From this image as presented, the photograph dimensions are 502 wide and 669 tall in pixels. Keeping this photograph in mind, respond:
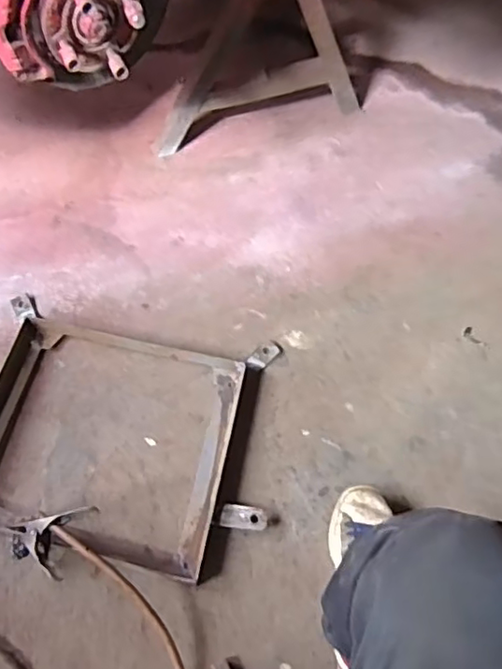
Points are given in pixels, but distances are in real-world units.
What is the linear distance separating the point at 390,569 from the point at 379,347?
69.9cm

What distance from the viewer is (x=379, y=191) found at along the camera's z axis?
52.15 inches

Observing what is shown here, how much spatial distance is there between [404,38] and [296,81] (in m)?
0.466

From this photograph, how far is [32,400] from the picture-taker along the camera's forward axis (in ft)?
3.171

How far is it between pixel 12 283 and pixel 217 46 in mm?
615

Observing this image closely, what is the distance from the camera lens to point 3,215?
1196 mm

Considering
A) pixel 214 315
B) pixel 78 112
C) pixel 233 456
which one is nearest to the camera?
pixel 233 456

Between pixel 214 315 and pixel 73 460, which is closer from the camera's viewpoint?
pixel 73 460

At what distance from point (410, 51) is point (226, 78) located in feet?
1.957

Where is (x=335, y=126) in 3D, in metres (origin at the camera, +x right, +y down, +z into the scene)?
(0.173, -0.450, 1.430)

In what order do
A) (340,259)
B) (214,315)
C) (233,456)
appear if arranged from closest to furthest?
(233,456) < (214,315) < (340,259)

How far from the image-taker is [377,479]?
0.963m

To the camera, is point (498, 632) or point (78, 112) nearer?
point (498, 632)

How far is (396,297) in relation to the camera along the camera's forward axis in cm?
116.2

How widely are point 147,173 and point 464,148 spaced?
0.679 metres

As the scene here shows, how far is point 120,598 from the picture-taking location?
2.667ft

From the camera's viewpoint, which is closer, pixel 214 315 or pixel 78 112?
pixel 214 315

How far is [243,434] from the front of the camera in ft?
3.192

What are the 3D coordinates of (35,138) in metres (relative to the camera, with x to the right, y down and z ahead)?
(-0.493, -0.437, 1.347)

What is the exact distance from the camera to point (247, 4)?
1.188 meters

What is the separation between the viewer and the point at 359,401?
1.029 metres

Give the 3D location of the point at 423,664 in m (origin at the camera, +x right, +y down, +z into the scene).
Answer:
(0.106, 0.207, 0.373)

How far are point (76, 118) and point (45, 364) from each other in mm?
664
